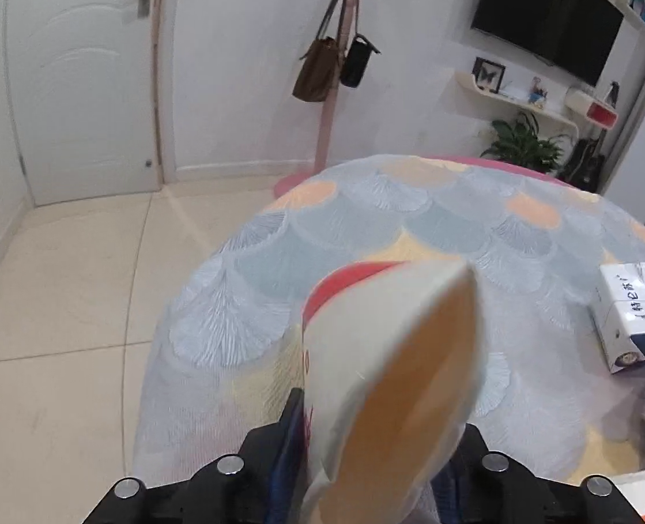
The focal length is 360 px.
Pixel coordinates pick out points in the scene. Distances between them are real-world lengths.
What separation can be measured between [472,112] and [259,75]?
1.121 metres

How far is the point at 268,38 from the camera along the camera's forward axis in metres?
1.267

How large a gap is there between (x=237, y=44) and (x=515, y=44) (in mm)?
1327

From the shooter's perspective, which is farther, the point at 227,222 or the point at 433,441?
the point at 227,222

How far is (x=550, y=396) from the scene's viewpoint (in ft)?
0.444

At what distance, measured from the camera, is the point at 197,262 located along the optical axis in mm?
1237

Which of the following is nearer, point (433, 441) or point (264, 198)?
point (433, 441)

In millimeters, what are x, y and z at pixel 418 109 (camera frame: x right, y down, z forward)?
(461, -789, 1641)

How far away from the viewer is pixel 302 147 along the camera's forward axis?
166.1 cm

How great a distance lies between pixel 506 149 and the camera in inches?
68.11

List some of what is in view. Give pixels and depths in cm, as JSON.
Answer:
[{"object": "round table", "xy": [423, 215], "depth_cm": 22.6}]

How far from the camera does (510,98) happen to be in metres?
1.603

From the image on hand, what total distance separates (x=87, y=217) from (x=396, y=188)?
1.622 metres

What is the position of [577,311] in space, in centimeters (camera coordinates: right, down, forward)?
(16.0, 2.7, 18.0)

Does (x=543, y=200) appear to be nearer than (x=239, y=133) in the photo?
Yes

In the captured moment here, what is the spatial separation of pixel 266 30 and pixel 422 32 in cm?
69.7

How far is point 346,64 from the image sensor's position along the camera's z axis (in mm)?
1183

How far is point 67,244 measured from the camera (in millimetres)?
1241
